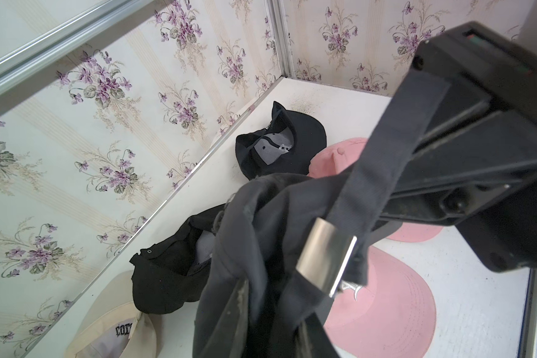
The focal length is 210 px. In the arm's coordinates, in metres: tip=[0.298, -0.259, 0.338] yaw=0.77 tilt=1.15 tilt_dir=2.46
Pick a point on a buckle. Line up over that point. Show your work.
Buckle: pixel (325, 257)
Where the gripper would land: (269, 288)
Offset right in the image ~ 0.027 m
Offset up in the image ~ 0.003 m
Image right, in the arm's axes = (cos(yaw), sin(yaw)) = (cos(0.77), sin(0.77)) = (0.718, 0.696)
Image up, in the arm's axes = (-sin(yaw), cos(yaw)) = (-0.696, 0.718)
Move = offset right * image right + offset up * image up = 0.027 * (0.718, 0.696) + 0.003 * (-0.696, 0.718) = (0.017, 0.021) m
Target = tip + move = (0.298, -0.259) + (0.017, 0.021) = (0.315, -0.238) m
Length of the move = sqrt(0.017**2 + 0.021**2) = 0.027 m
Lined up already (within 0.02 m)? 0.027 >= 0.02, so no
